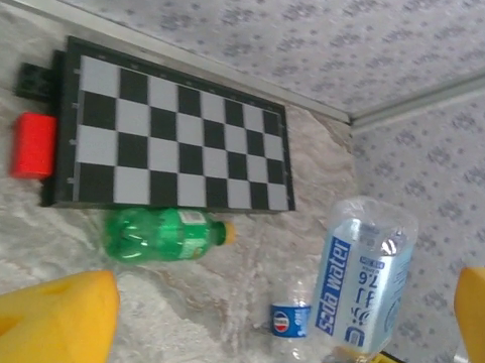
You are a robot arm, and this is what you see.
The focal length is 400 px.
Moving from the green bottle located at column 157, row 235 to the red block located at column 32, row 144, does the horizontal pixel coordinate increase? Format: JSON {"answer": "no"}
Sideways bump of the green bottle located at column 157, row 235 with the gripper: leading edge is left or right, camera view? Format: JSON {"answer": "left"}
